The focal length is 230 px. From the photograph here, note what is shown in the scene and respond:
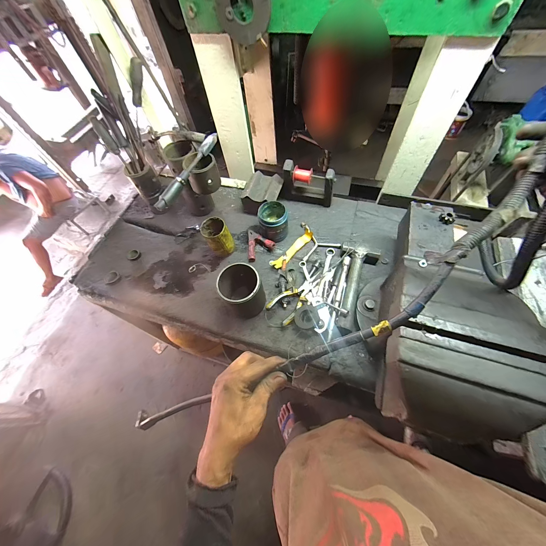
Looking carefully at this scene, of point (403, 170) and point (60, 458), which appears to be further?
point (60, 458)

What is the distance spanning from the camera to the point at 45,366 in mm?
1513

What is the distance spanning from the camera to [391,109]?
1.18 meters

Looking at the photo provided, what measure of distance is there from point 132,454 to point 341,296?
1.34 m

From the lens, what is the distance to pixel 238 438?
11.28 inches

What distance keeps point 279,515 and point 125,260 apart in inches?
32.08

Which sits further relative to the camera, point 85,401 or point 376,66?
point 85,401

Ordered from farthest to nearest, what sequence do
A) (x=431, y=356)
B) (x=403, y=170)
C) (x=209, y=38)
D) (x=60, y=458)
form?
(x=60, y=458) > (x=403, y=170) > (x=209, y=38) > (x=431, y=356)

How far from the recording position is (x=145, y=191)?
2.559 feet

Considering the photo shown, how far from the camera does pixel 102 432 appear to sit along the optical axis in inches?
50.71

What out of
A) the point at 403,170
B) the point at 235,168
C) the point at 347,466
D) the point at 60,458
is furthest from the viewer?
the point at 60,458

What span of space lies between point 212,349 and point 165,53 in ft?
6.78

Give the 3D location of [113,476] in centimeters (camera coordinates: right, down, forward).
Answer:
(-84.7, 108.1, 122.8)

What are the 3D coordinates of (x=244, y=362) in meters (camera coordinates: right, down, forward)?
(-0.043, 0.132, 0.344)

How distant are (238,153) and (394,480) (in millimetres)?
1074

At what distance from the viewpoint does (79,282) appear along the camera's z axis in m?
0.77

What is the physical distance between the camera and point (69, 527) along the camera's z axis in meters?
1.11

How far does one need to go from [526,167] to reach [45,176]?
2.94 metres

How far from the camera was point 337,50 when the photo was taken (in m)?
1.17

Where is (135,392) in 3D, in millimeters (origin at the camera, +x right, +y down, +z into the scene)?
(-823, 714, 1381)

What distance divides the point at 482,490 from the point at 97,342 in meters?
1.86

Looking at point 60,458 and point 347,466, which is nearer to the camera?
point 347,466

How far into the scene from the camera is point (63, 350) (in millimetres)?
1583
